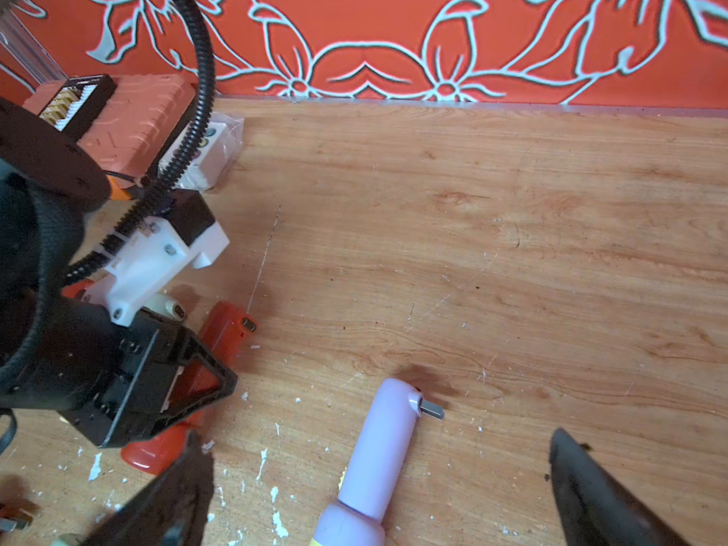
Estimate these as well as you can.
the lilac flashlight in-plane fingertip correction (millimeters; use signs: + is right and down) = [-22, 162]
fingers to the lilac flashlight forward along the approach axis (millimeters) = 63
